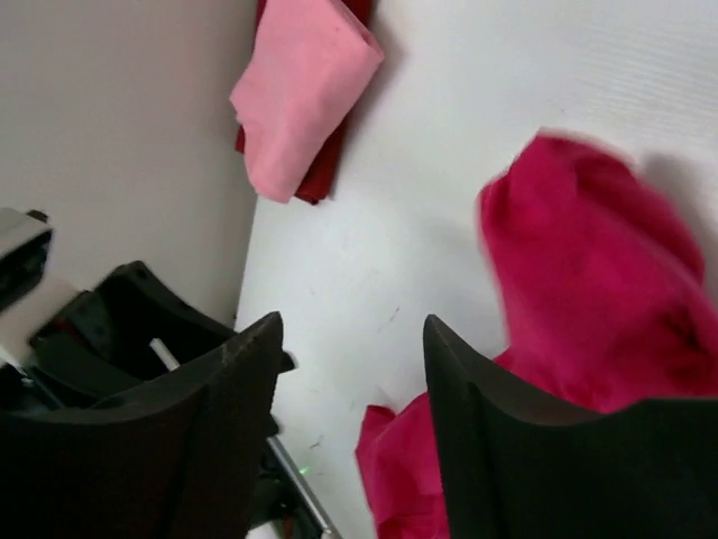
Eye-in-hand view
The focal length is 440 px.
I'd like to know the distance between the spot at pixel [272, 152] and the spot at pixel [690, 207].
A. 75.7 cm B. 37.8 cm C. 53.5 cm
B

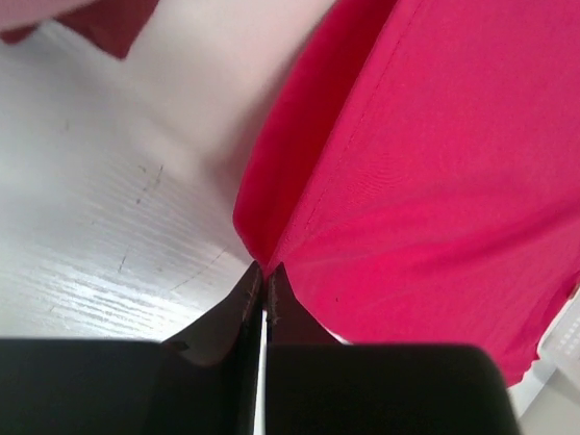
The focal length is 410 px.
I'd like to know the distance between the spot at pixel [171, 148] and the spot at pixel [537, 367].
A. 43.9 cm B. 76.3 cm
B

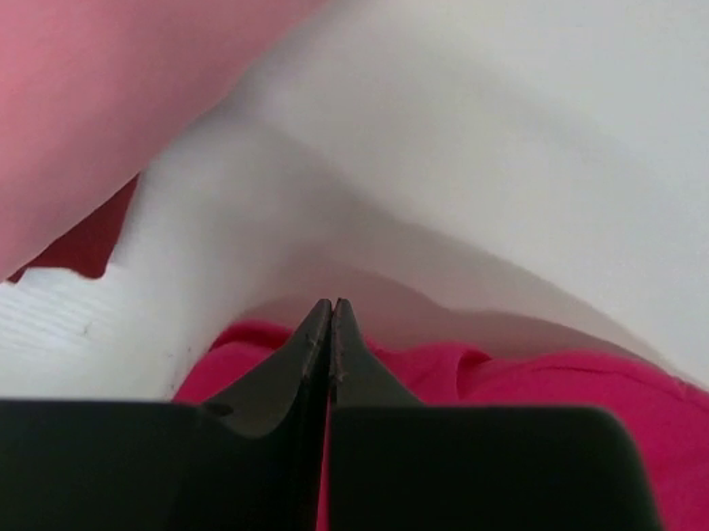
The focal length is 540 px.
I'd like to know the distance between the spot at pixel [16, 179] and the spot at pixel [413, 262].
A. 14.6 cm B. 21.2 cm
A

